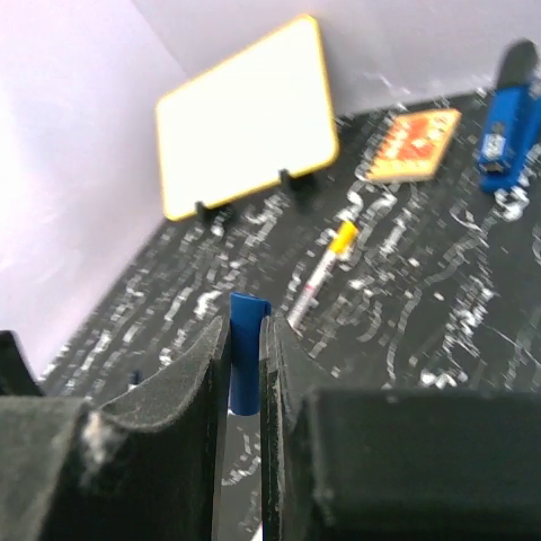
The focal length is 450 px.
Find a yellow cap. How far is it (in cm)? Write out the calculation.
Pixel: (347, 231)
Edge pixels: (335, 253), (352, 223)
Apparent size = √((352 - 335)² + (253 - 223)²) = 34 px
True size ≈ 3.8 cm
Depth = focal length · true size / apparent size = 450 · 3.8 / 34 = 50.3 cm
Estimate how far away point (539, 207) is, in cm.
36.2
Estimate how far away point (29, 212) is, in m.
0.664
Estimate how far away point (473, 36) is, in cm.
49.0
